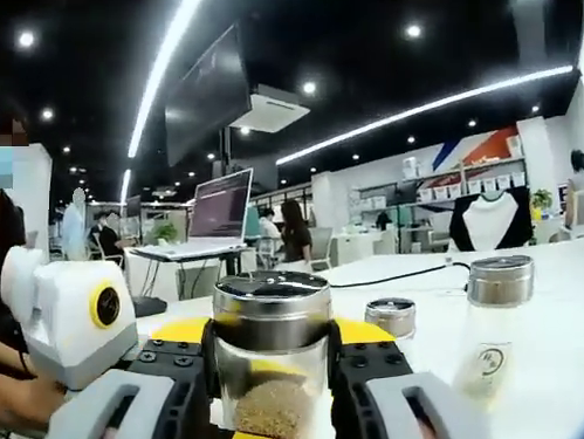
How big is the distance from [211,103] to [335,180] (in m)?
5.873

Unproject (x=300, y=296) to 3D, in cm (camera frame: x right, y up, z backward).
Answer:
(0.3, -3.0, -9.2)

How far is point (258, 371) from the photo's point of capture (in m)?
0.085

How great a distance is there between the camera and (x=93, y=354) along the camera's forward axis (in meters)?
0.082

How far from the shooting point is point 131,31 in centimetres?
153.1

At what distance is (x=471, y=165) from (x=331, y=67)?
130.98 inches

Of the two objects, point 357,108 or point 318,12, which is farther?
point 357,108

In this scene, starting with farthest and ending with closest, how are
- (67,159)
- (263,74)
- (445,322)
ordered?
(67,159)
(263,74)
(445,322)

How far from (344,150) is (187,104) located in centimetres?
534.8

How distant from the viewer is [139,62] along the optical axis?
2.054 meters

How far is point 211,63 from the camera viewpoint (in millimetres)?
701

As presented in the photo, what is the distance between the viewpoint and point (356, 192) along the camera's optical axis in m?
5.968

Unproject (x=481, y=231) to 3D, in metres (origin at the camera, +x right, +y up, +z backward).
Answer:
(0.881, -0.064, -0.896)

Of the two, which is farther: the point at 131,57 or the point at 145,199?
the point at 145,199

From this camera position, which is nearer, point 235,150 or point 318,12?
point 318,12

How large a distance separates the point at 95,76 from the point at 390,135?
5.618 m

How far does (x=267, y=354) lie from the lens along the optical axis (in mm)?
86

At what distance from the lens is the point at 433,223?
4.200m

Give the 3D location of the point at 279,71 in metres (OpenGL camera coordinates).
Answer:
(-0.135, 1.909, -2.798)

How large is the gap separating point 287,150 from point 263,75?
259.4cm

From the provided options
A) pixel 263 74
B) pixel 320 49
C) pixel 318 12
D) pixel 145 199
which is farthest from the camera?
pixel 145 199

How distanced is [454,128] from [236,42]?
5.497 metres

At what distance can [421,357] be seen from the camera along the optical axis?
223 mm
